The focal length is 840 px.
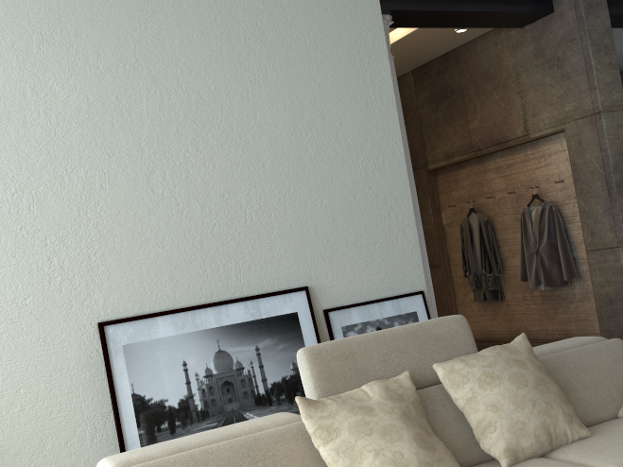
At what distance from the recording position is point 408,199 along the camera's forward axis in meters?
5.24

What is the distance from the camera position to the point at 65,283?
4.31m

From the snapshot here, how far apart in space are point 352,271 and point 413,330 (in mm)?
1589

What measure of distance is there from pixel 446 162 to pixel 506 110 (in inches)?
39.7

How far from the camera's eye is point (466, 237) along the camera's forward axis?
7.79 meters

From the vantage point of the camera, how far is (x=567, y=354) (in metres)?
3.69

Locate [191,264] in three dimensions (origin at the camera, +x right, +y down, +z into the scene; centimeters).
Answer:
(-64, 16, 460)

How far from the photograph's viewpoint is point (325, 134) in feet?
16.5

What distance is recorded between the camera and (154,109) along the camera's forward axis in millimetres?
4593

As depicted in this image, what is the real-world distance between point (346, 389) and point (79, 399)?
167cm

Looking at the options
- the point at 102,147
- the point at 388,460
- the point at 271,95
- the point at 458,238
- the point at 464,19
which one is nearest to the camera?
the point at 388,460

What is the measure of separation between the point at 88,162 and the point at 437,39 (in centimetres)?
372

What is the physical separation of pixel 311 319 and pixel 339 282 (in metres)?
0.30

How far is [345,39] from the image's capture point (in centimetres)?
516

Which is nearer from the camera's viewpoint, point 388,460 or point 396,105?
point 388,460

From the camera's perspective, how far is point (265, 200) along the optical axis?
4817 mm

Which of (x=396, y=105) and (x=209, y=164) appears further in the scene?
(x=396, y=105)

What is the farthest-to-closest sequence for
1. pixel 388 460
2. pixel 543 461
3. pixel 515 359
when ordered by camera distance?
pixel 515 359, pixel 543 461, pixel 388 460

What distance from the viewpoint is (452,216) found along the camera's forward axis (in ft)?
26.5

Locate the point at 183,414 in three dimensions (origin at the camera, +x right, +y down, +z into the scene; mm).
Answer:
(-647, 922, 4385)

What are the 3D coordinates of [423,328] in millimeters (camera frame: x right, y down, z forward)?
(467, 393, 3468)

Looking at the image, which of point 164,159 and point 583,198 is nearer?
point 164,159

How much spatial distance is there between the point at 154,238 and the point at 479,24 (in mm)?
3281
